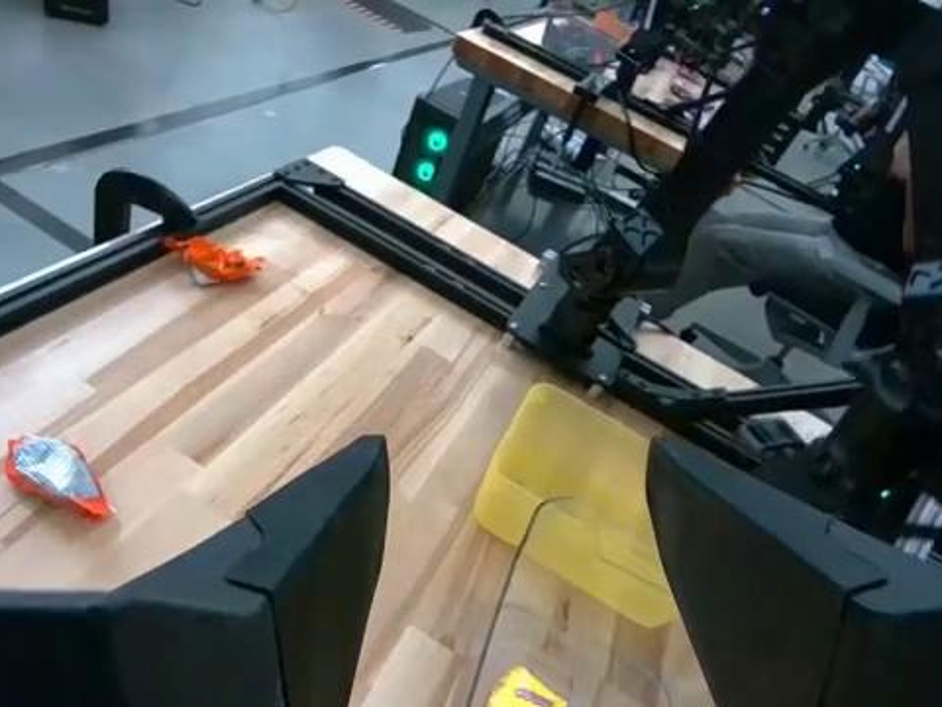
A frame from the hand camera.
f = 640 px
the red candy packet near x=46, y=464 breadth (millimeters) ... 35
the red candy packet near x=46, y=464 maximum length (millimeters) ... 61
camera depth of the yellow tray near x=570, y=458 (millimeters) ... 558
